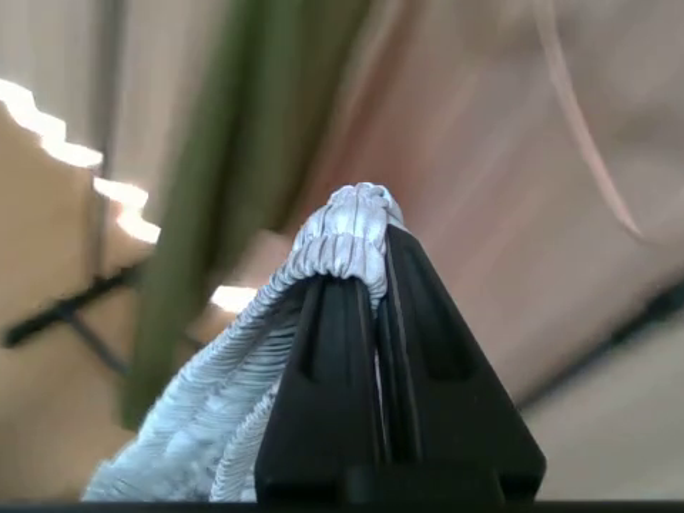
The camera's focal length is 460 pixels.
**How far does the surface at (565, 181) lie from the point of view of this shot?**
60 cm

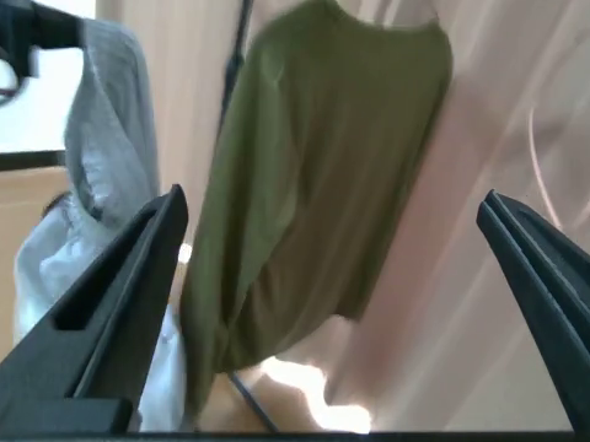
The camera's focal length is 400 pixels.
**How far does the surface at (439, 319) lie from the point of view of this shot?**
74 cm

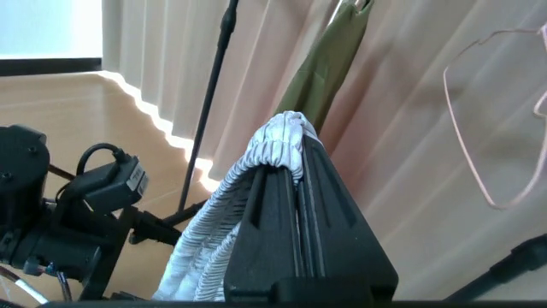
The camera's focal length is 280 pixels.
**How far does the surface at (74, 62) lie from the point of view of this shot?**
155 cm

